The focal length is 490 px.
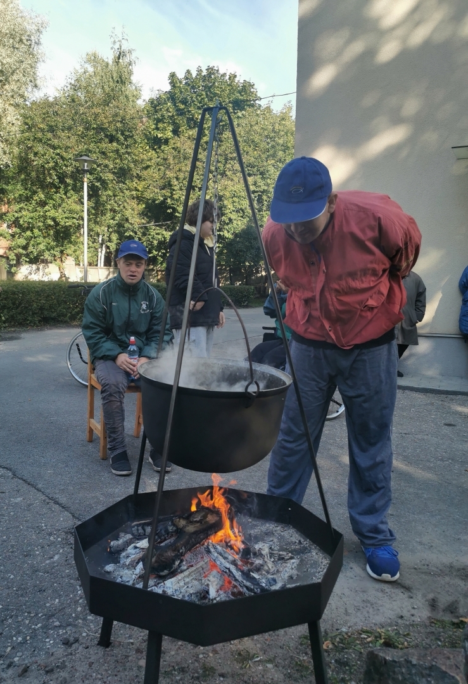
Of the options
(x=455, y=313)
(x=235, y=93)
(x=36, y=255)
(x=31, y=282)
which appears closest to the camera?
(x=455, y=313)

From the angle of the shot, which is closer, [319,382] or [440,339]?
[319,382]

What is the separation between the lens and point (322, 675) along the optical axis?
1.69 metres

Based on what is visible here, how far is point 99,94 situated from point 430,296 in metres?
20.9

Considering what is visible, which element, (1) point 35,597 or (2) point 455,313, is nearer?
(1) point 35,597

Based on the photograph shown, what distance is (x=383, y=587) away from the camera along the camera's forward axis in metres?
2.39

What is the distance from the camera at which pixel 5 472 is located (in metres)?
3.69

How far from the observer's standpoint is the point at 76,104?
822 inches

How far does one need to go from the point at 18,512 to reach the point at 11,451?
1150 mm

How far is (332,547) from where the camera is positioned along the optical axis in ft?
6.61

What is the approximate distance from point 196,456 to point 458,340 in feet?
20.3

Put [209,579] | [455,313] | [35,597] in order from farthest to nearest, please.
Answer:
[455,313] → [35,597] → [209,579]

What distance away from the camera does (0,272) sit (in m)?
21.9

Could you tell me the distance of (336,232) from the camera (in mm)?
2178

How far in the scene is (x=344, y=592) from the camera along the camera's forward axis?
2.35 meters

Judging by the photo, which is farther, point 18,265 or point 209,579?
point 18,265

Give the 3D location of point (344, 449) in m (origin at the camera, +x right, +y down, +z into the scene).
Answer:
(0.99, 0.96, 4.41)

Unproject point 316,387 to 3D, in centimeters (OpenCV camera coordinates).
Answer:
(42, 23, 249)

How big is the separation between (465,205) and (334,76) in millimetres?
2750

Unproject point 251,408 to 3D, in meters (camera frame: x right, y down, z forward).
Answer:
(0.06, 0.23, 1.73)

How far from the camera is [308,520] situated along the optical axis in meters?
2.20

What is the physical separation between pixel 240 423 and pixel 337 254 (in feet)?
3.10

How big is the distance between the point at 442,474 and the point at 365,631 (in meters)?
2.07
